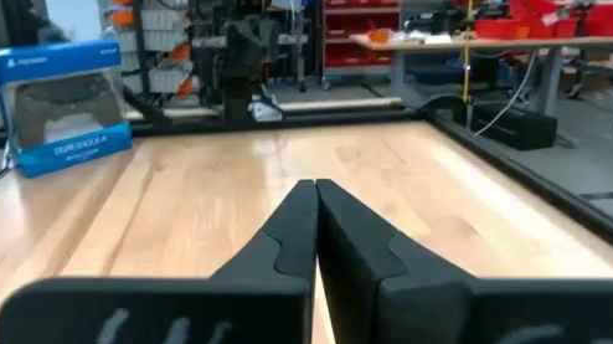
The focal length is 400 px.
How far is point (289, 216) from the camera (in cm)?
8.0
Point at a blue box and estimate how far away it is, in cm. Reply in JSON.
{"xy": [57, 85], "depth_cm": 58.6}
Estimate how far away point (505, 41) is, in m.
2.45
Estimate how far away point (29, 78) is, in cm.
55.1
